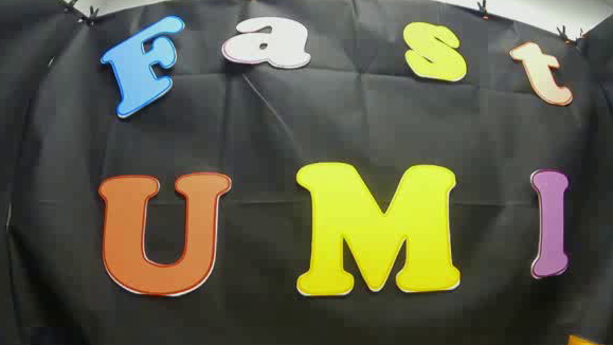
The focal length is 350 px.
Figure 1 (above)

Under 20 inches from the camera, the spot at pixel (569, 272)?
Nope
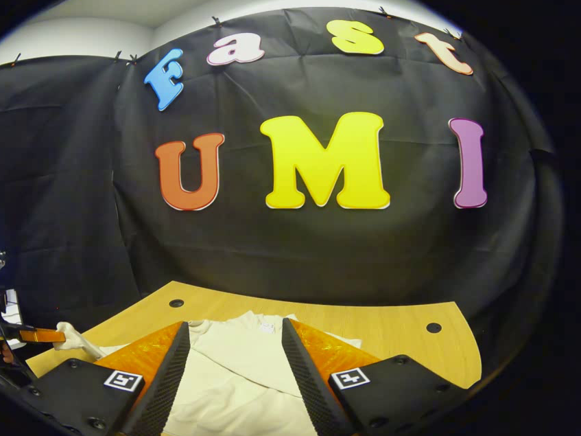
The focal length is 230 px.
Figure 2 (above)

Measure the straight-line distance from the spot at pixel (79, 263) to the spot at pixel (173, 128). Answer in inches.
32.7
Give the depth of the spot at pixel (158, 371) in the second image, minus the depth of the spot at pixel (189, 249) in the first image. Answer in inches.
-23.9
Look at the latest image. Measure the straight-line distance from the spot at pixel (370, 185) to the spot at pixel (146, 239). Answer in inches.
36.2
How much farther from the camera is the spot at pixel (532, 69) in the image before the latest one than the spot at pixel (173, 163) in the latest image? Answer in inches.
4.6
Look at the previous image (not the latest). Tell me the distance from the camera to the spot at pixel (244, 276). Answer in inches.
25.7
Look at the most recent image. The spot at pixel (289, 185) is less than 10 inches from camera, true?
Nope
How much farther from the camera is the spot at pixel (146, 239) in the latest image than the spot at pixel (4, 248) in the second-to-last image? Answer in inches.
10.1
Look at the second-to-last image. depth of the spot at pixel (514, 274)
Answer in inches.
26.3
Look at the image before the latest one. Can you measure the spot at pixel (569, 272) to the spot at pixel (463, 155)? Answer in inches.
18.9
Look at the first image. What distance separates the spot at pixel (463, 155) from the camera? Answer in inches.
30.1
